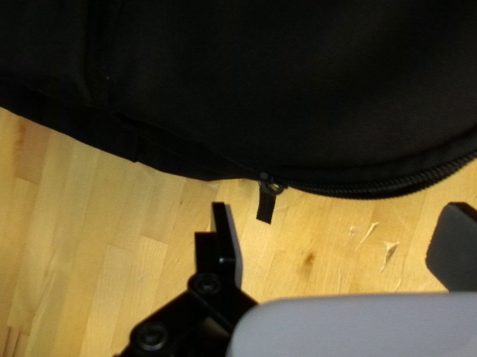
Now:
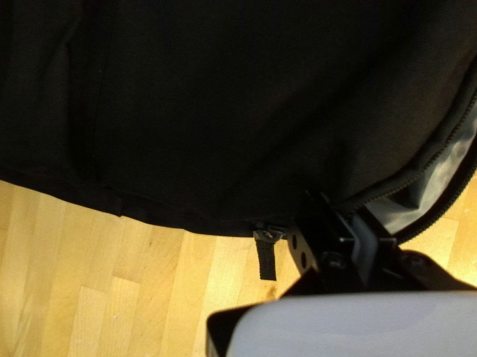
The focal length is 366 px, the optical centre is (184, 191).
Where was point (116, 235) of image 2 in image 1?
[146, 192]
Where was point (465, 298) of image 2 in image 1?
on the gripper
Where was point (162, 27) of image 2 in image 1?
out of view
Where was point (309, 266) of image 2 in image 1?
on the gripper
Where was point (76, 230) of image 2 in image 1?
[106, 186]
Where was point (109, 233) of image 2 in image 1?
[140, 190]
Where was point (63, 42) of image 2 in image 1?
out of view
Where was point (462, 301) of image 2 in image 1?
on the gripper
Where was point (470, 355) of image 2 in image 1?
on the gripper
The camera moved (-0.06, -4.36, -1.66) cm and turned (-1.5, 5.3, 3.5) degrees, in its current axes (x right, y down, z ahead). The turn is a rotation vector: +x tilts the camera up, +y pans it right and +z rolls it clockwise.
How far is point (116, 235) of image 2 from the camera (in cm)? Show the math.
Same point in image 1: (146, 192)
Lens distortion: small
With the camera's turn undone = (146, 192) rotated by (1.5, -5.3, -3.5) degrees = (111, 186)
Disparity in y = 186 - 235 = -49 px
Pixels from centre = 186 - 191 = -5 px
Depth = (focal length × move down - pixels from centre × move ahead) / disparity = (366 × (-4.36) - (-5) × (-1.66)) / (-49) = (-1595.76 - 8.3) / (-49) = -1604.06 / (-49) = 32.7 cm
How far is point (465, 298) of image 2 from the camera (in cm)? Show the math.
Same point in image 1: it moves with the camera, so can't triangulate
Depth ≈ 8.0 cm
